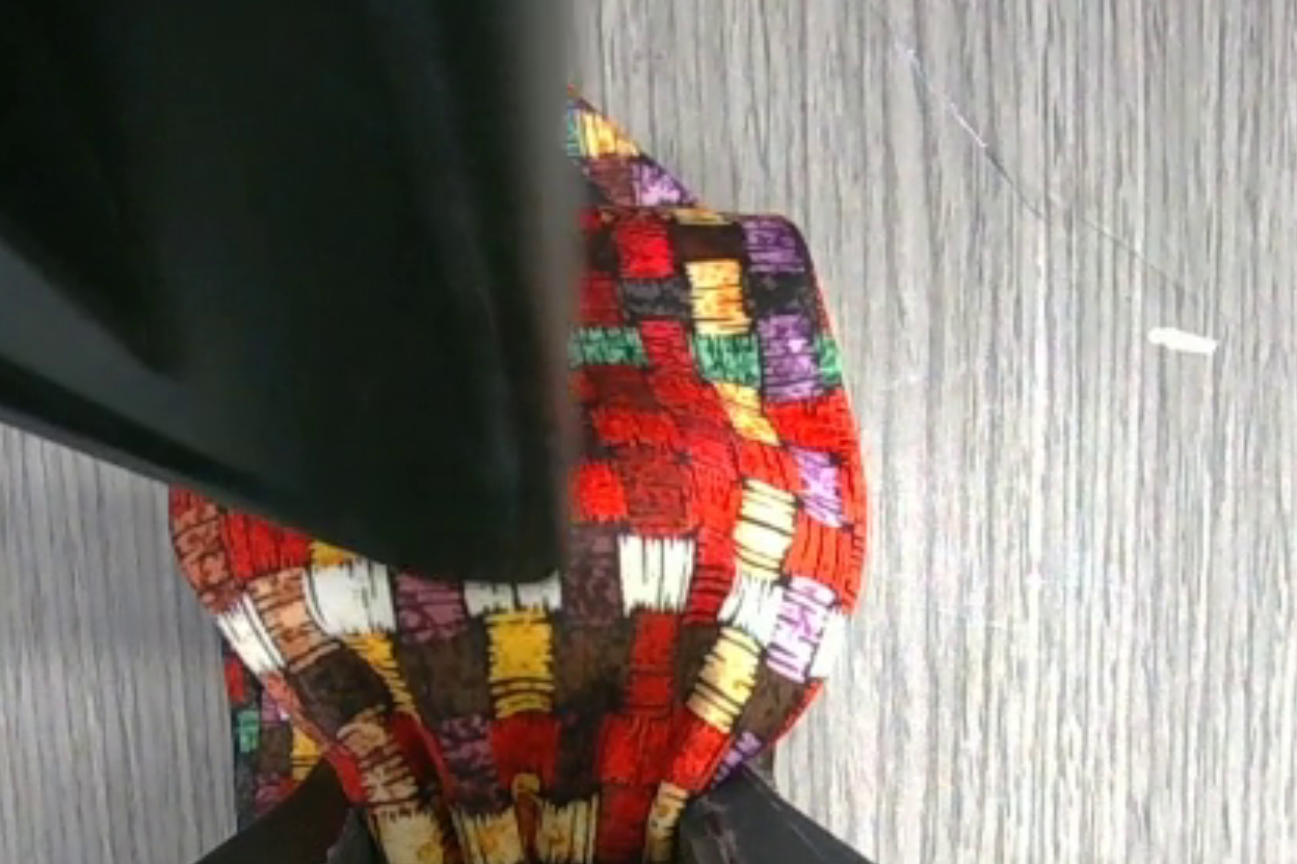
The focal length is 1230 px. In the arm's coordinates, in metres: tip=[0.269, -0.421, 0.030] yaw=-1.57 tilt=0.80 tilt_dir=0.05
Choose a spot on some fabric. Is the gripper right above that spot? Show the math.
Fabric: pixel (522, 737)
Going straight down, the gripper lands at: (549, 697)
Offset right in the picture ≈ 0.001 m
Offset up in the picture ≈ 0.008 m (as if seen from straight overhead; perspective puts the point's pixel below the landing spot)
Picture right, in the arm's axes = (cos(yaw), sin(yaw)) = (cos(-1.57), sin(-1.57)) = (0.001, -1.000)
Picture up, in the arm's axes = (-sin(yaw), cos(yaw)) = (1.000, 0.001)
Move = offset right · picture right + offset up · picture up = 0.001 · (0.001, -1.000) + 0.008 · (1.000, 0.001) = (0.008, -0.001) m
New position = tip + move = (0.269, -0.421) + (0.008, -0.001) = (0.277, -0.422) m
Distance to move = √(0.008² + (-0.001)²) = 0.008 m
Lined up (within 0.02 m)? 0.008 < 0.02, so yes
